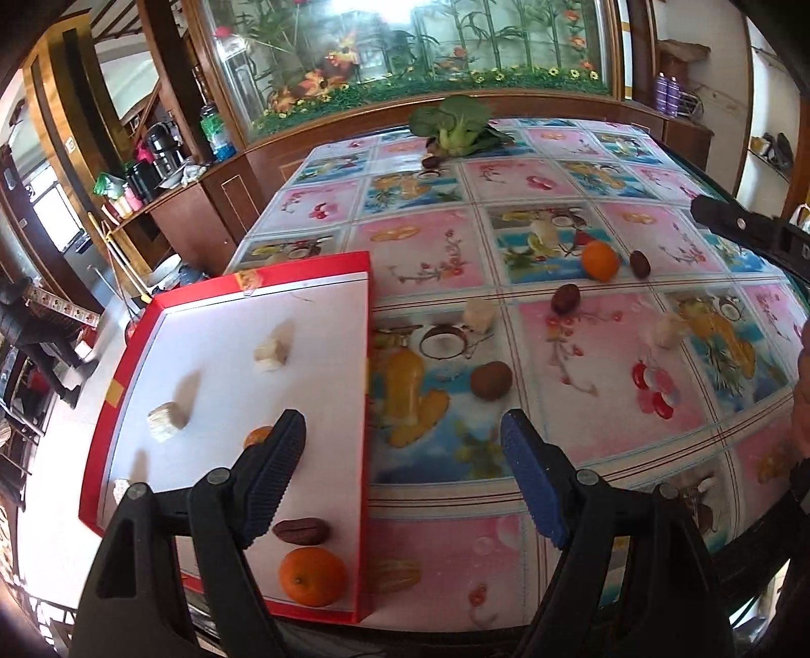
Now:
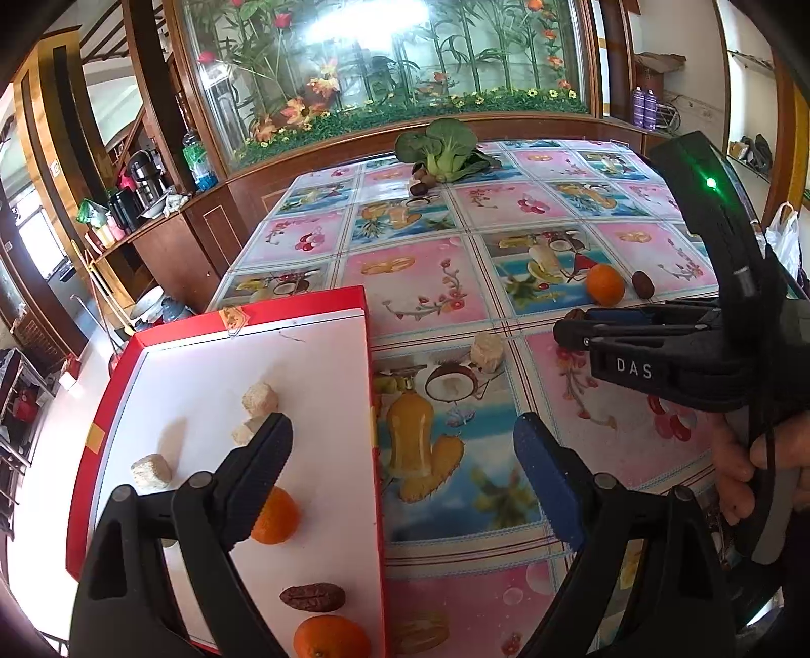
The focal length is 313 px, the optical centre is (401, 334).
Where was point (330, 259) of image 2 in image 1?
[342, 227]
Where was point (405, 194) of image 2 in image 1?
[418, 166]
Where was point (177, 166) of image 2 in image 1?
[195, 137]
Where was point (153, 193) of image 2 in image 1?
[171, 164]
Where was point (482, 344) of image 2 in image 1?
[475, 308]
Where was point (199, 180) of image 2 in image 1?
[217, 150]
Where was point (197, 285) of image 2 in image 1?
[214, 252]
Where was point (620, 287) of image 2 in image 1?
[616, 264]
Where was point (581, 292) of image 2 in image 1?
[577, 267]
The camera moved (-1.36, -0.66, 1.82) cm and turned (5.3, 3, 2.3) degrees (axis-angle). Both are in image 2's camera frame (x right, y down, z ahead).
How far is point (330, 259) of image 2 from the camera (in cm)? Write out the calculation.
Same point in image 1: (342, 227)
Lens distortion: small
Corrected for the turn = (342, 227) rotated by (-5.3, -3, -2.3) degrees = (323, 260)
Parallax in x = 323 - 330 = -7 px, too small to triangulate
Estimated depth: about 33.7 cm
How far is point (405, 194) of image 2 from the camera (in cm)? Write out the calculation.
Same point in image 1: (418, 166)
Lens distortion: too large to triangulate
Estimated depth: about 43.8 cm
